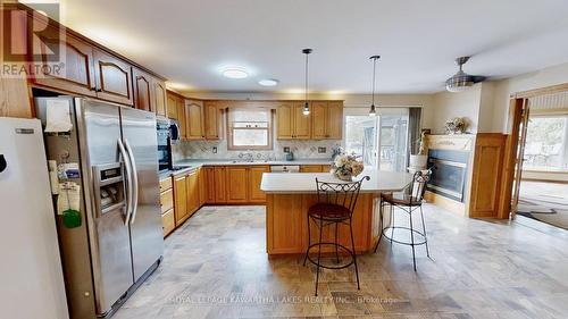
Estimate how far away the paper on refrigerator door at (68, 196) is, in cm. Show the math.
Endpoints: (62, 182), (62, 214)
Physical size ≈ 22.4 cm
Size in pixels = 214 − 182 = 32 px
Focal length ≈ 230 px
Distance = focal length × physical size ÷ size in pixels = 230 × 22.4 ÷ 32 = 161.0 cm
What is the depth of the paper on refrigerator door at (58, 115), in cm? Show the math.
Endpoints: (58, 98), (58, 132)
Physical size ≈ 22.9 cm
Size in pixels = 132 − 98 = 34 px
Distance = focal length × physical size ÷ size in pixels = 230 × 22.9 ÷ 34 = 154.9 cm
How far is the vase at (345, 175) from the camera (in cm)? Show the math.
Endpoints: (335, 175), (353, 176)
Physical size ≈ 20.9 cm
Size in pixels = √((353 − 335)² + (176 − 175)²) = 18 px
Distance = focal length × physical size ÷ size in pixels = 230 × 20.9 ÷ 18 = 267.1 cm
